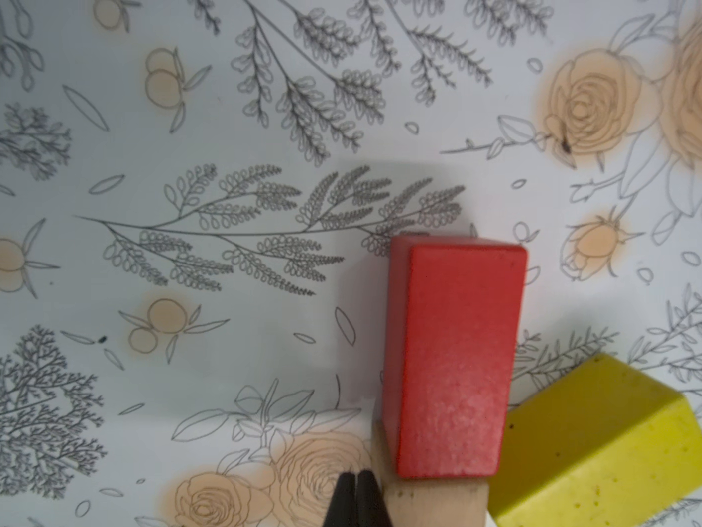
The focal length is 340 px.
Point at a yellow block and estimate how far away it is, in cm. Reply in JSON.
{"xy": [606, 453], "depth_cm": 9.0}
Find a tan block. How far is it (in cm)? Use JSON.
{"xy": [437, 509], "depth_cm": 9.1}
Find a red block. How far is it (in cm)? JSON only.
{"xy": [457, 279], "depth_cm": 7.8}
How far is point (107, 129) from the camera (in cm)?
9.3
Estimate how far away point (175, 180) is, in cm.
9.6
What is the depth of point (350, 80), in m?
0.093
